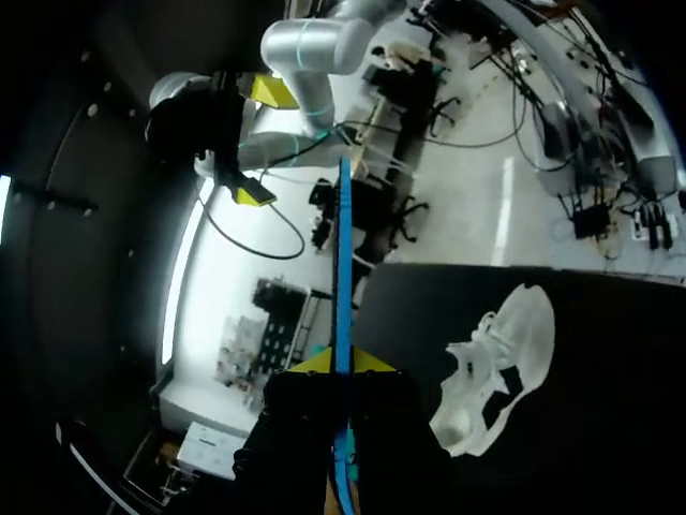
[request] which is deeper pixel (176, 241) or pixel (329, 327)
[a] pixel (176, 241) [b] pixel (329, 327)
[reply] b
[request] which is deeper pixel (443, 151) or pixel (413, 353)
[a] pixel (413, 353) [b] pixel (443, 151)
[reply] b
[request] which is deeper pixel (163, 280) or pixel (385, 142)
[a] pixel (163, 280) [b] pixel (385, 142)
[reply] b
